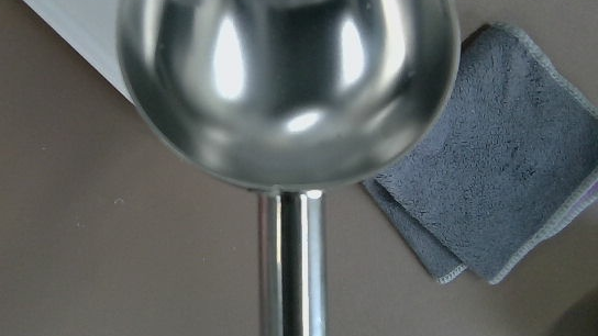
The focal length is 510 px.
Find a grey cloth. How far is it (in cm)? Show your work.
Pixel: (499, 177)
Edges: (404, 239), (569, 84)
Span in pixels = √((569 − 404)² + (239 − 84)²) = 226 px
True span ≈ 13.7 cm
Depth = focal length × true span / span in pixels = 510 × 13.7 / 226 = 30.9 cm
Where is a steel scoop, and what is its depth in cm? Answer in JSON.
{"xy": [288, 91], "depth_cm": 14.2}
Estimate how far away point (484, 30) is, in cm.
30.3
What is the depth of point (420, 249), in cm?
32.2
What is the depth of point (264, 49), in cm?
14.6
